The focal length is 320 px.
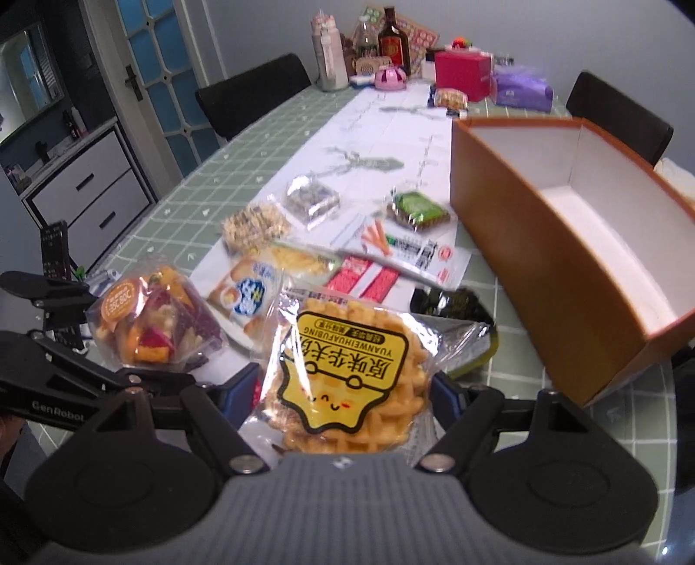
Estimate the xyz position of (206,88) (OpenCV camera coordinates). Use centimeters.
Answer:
(-36.5, -54.9, 69.3)

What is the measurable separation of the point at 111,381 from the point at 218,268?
10.63 inches

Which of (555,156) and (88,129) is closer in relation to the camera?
(555,156)

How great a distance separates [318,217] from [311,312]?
283 millimetres

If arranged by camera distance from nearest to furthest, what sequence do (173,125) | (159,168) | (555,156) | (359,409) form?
(359,409)
(555,156)
(173,125)
(159,168)

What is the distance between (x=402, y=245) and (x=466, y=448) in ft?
0.934

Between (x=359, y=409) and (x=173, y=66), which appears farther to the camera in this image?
(x=173, y=66)

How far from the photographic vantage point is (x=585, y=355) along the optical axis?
174mm

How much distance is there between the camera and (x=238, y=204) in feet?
1.530

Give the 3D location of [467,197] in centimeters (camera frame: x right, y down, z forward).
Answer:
(13.7, -10.4, 32.8)

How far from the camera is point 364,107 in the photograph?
684mm

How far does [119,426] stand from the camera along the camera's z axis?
0.069 metres

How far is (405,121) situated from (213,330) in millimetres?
589

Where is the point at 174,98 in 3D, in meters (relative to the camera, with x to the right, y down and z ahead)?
(-0.920, -1.065, 1.374)

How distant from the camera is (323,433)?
0.114 metres

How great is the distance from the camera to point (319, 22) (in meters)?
0.669

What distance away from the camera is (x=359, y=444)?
0.369 ft

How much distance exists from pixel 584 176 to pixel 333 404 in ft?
1.514

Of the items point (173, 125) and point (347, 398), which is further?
point (173, 125)

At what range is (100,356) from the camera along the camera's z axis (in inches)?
11.98

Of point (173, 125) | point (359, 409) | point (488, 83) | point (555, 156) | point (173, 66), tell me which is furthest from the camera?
point (173, 125)

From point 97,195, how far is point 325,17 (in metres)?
1.636

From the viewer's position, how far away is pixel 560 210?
1.167ft
